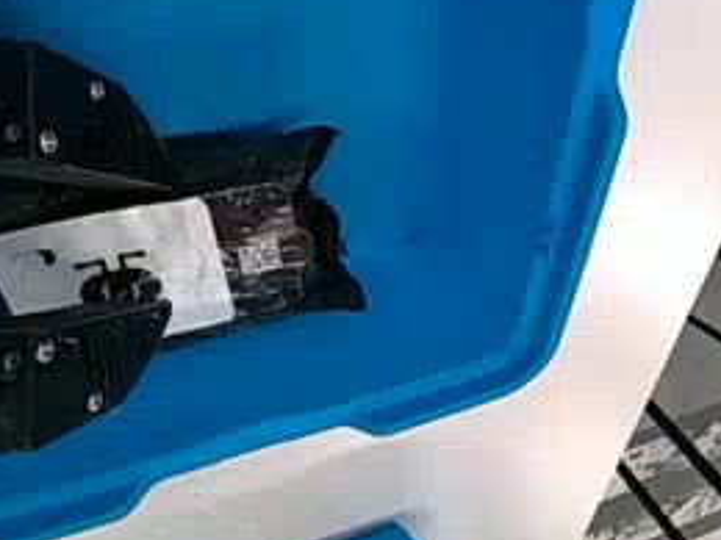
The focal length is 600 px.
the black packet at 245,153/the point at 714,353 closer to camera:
black packet at 245,153
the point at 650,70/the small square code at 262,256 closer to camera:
small square code at 262,256
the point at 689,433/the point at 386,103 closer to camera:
point at 386,103
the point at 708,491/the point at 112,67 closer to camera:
point at 112,67
